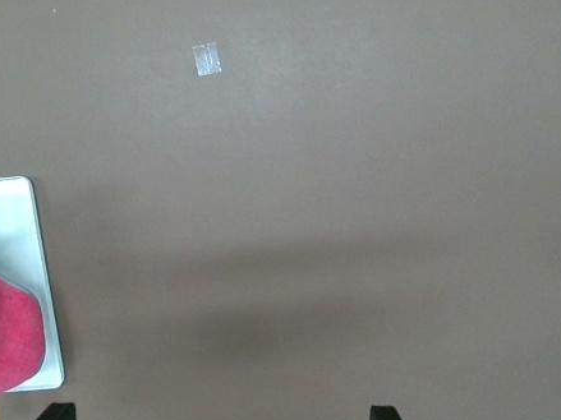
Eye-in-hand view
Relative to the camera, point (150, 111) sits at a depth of 504 millimeters.
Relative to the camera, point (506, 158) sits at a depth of 525 millimeters.
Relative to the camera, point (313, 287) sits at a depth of 535 millimeters.
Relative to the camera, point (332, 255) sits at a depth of 531 millimeters.
